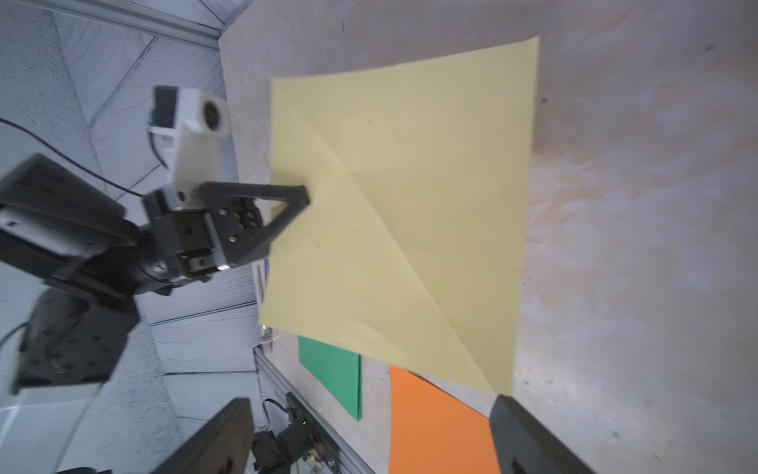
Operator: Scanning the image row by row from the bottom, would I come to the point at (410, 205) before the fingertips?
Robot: No.
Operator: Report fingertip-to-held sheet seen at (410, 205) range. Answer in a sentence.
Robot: Measured at the fingertips, my distance to the held sheet is 111 millimetres.
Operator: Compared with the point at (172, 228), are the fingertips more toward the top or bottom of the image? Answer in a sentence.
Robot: The fingertips are nearer the bottom of the image than the point at (172, 228).
